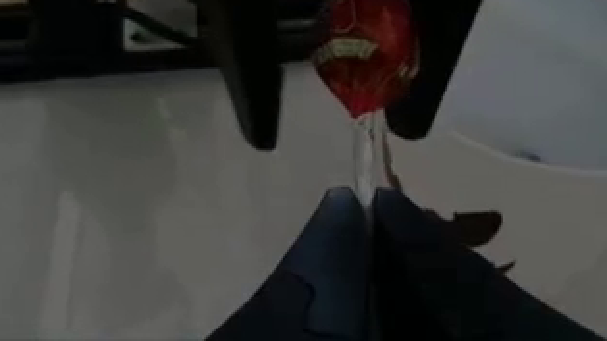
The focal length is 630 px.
What's the range from the camera to the red lollipop located at column 365, row 49, in cm? Number only.
=> 11.2
Estimate how far from the lens point column 284, row 118 is. Answer in cm. Number only.
=> 41.1
Could you work out the distance between point column 297, row 207 and the red lollipop located at column 365, row 49, in cm? Number only.
=> 25.2
Can you see whether point column 415, row 72 or point column 496, row 31 is farther from the camera?
=> point column 496, row 31
Give me the depth of point column 401, row 103. Answer in cm. Number only.
=> 13.0
